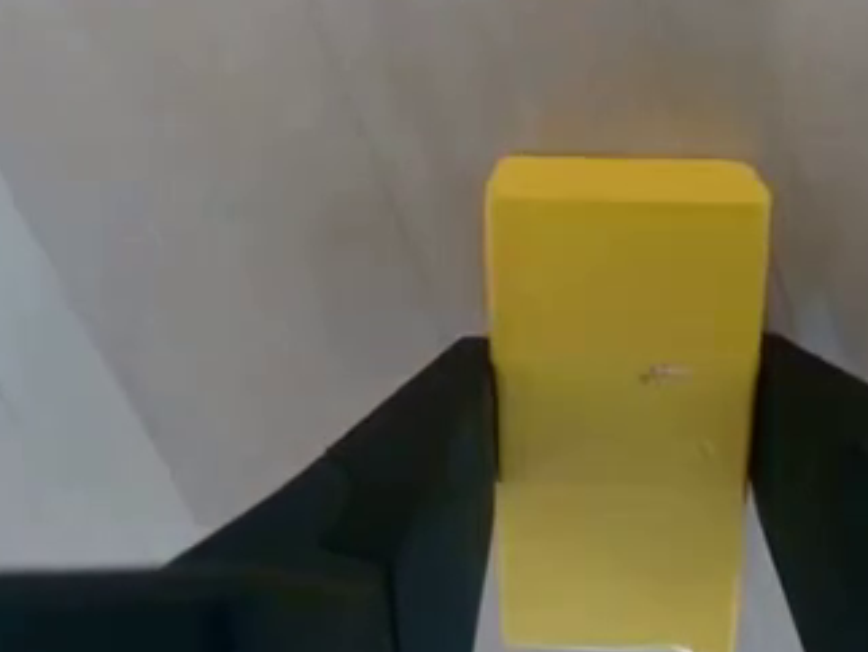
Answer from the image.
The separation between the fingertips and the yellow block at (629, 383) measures 14 millimeters.
